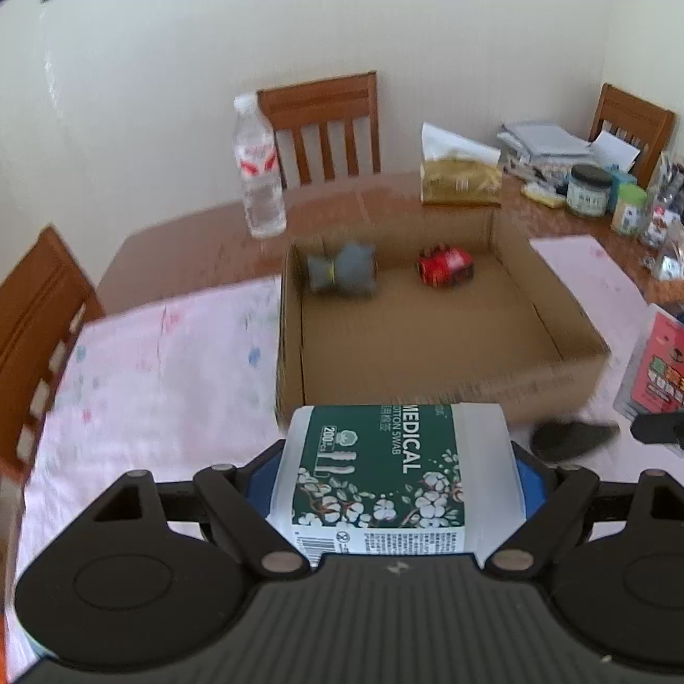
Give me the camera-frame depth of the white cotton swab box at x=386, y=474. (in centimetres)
11.5
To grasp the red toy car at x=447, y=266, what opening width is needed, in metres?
0.060
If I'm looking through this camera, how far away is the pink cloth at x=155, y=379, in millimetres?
367
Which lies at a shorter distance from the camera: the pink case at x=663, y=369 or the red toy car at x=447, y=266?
pink case
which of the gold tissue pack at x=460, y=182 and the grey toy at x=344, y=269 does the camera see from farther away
gold tissue pack
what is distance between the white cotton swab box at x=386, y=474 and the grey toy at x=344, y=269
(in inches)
12.3
